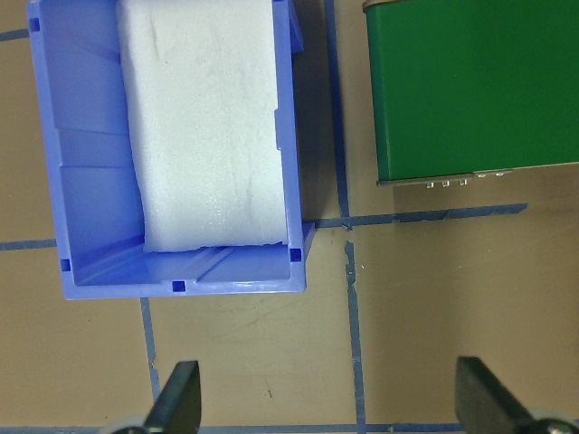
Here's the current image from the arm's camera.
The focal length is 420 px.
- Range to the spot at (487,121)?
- Somewhere near 35.5 cm.
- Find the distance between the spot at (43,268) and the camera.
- It's 49.7 cm away.
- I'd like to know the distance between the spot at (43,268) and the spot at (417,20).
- 48.2 cm or so.
